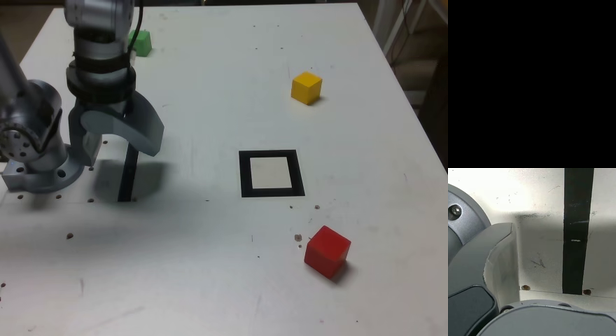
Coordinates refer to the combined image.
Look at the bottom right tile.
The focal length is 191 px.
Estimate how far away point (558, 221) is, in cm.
15.9
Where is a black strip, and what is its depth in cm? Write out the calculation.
Location: (577, 213)
Edge pixels: (563, 212), (589, 214)
Span in the image = √((589 - 563)² + (214 - 212)²) = 26 px
Real span ≈ 2.0 cm
Depth = focal length × real span / span in the image = 191 × 2.0 / 26 = 14.7 cm
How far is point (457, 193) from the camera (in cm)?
15.6
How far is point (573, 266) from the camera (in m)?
0.182
